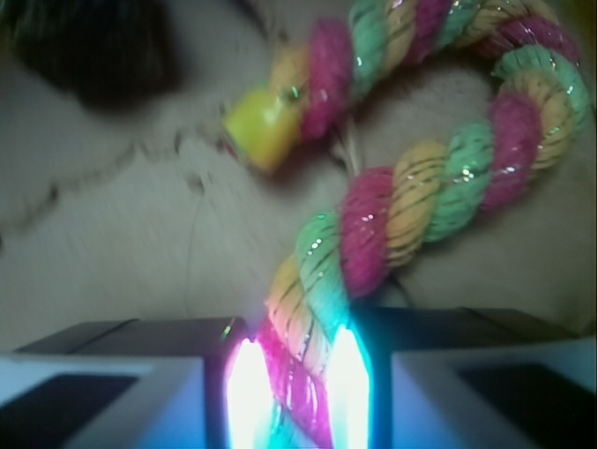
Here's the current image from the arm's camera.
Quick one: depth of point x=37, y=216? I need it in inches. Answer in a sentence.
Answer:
Relative to the camera, point x=37, y=216 sits at a depth of 2.8 inches.
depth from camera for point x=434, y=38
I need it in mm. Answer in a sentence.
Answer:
Point x=434, y=38 sits 67 millimeters from the camera.
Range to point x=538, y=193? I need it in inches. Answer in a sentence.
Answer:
In this image, the depth of point x=538, y=193 is roughly 2.9 inches.
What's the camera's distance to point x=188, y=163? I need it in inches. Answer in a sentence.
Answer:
In this image, the depth of point x=188, y=163 is roughly 3.0 inches.
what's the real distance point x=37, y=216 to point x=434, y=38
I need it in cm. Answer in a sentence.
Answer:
The Euclidean distance from point x=37, y=216 to point x=434, y=38 measures 10.3 centimeters.
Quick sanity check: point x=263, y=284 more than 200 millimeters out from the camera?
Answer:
no
